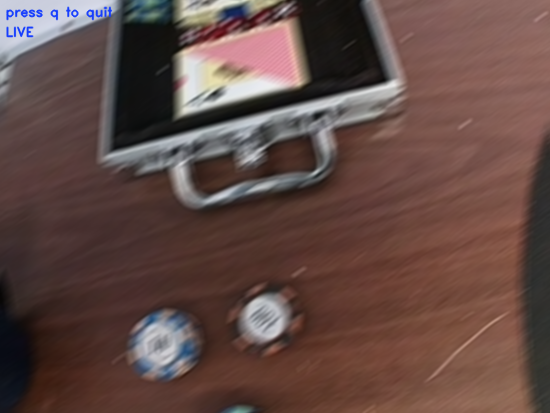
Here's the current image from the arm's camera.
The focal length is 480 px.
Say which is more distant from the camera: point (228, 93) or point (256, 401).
Point (228, 93) is more distant.
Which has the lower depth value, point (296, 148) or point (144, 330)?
It looks like point (144, 330) is nearer.
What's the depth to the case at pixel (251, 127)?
Maybe 29.8 centimeters.
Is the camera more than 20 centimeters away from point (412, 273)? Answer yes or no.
yes
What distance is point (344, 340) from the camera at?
About 26.4 centimeters from the camera.
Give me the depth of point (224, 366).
27.5 centimeters or so.
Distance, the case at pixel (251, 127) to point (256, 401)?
I get 16.6 centimeters.
